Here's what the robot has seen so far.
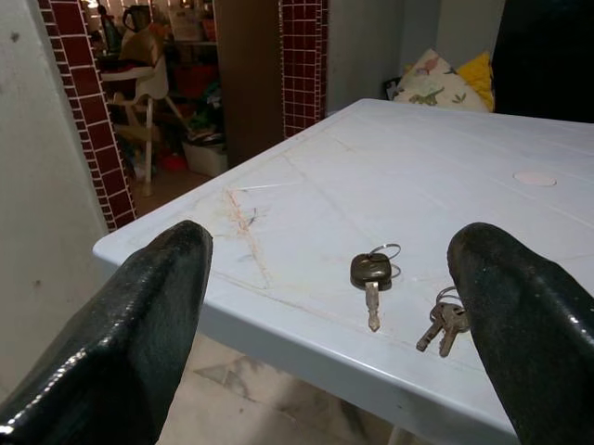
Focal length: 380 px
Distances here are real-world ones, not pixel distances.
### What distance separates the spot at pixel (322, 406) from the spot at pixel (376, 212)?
around 72.7 centimeters

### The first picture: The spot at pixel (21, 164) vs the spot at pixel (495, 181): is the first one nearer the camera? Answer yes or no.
no

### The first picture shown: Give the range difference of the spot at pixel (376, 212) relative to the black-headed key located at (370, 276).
around 11.9 centimeters

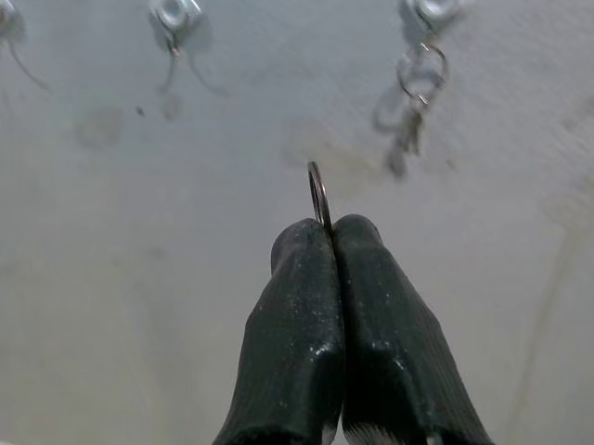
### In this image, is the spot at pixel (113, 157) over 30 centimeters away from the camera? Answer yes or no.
yes

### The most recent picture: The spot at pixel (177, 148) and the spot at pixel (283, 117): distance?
around 13.1 centimeters

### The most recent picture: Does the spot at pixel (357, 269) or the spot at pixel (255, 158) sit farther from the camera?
the spot at pixel (255, 158)

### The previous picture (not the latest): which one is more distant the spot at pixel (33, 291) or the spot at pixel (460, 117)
the spot at pixel (460, 117)

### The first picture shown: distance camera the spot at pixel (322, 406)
around 96.0 centimeters

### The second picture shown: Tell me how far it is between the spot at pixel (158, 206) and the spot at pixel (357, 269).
around 43.2 centimeters

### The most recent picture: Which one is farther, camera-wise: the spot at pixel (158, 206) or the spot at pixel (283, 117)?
the spot at pixel (158, 206)

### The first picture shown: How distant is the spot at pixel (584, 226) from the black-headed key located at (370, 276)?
around 25.8 centimeters

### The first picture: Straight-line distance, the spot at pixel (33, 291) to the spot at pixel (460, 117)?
around 98.8 centimeters

